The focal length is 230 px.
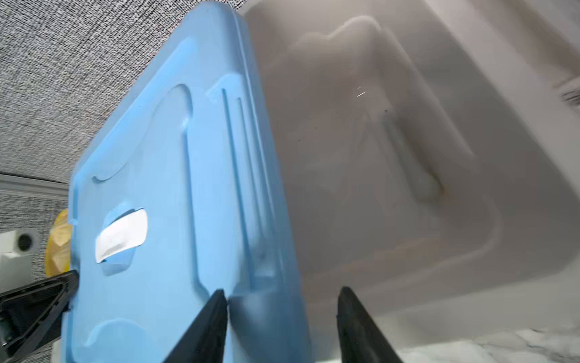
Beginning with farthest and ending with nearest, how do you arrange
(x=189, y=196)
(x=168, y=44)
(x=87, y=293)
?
(x=87, y=293) > (x=168, y=44) > (x=189, y=196)

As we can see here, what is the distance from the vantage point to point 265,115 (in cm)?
11.2

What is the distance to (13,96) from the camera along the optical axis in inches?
15.85

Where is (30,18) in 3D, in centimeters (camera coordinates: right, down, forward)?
(-37.7, -22.1, 30.0)

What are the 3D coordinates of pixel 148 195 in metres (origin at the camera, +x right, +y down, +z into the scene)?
(-0.102, 0.009, 0.160)

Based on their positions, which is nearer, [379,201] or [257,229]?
[257,229]

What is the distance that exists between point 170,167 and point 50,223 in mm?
889

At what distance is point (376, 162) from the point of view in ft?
0.926

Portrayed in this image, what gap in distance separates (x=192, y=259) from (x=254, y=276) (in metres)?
0.048

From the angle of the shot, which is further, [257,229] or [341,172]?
[341,172]

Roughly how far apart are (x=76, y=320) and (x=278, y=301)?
0.923ft

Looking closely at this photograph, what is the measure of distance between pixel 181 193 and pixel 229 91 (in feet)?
0.207

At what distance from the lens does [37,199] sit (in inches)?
26.70

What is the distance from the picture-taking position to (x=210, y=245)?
0.372 ft

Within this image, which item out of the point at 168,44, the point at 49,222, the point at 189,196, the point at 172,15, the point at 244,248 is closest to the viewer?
the point at 244,248

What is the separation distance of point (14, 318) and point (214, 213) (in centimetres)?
29.3

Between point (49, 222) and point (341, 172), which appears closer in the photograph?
point (341, 172)

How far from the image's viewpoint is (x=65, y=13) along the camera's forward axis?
304 millimetres

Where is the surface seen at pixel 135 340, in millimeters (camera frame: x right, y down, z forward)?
(-106, 101, 153)

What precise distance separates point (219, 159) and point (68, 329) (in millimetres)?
292

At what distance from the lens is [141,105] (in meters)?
0.182

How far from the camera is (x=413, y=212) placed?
25.6 centimetres

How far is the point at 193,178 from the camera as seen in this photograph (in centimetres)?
12.9
